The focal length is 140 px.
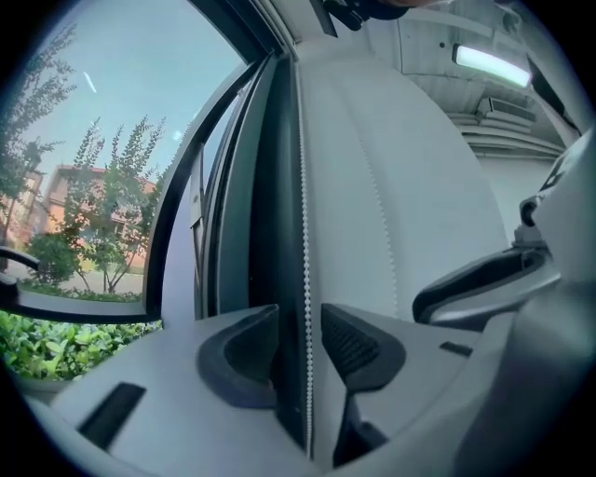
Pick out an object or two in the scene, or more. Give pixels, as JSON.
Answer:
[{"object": "bead chain", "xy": [304, 201]}, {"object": "blind", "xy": [391, 169]}]

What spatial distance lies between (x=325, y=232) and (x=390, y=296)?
0.323 feet

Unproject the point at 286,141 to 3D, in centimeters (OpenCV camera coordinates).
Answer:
(-1.4, -11.7, 15.0)

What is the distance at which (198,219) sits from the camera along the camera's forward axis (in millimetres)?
151

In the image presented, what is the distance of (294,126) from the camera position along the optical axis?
0.152m

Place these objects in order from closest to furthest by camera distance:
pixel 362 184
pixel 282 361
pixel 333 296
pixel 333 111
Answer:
pixel 282 361 → pixel 333 296 → pixel 362 184 → pixel 333 111

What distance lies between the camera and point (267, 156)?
0.148 metres

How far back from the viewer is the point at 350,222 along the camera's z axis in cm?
15.2

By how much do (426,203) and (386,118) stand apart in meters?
0.135

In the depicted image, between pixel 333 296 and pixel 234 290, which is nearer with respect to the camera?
pixel 234 290

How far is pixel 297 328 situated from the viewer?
4.09 inches

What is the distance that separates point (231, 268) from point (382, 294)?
146 mm

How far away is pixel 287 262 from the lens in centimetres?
11.7

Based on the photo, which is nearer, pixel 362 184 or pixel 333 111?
pixel 362 184

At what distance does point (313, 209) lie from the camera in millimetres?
162

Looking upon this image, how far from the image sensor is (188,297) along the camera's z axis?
0.169m

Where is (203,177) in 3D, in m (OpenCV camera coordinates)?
(-0.145, -0.093, 0.183)

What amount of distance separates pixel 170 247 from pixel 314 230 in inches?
10.08
